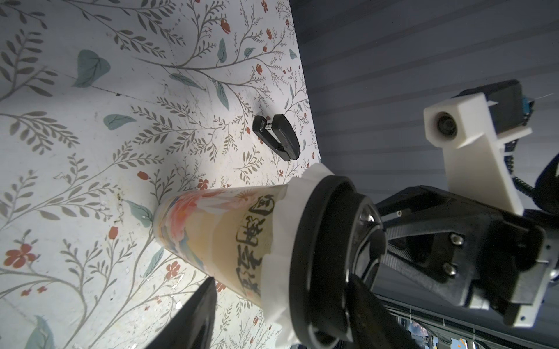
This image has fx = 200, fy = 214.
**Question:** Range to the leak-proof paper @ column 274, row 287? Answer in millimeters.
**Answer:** 84 mm.

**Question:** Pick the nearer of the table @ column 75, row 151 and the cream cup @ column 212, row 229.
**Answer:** The cream cup.

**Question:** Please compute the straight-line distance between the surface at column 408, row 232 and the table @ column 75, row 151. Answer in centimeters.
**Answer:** 24.5 cm.

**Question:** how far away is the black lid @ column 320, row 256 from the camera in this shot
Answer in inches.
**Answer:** 3.2 in.

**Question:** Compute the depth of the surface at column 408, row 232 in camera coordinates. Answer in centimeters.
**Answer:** 13.1 cm.

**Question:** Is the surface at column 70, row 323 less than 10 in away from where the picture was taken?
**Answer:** Yes.

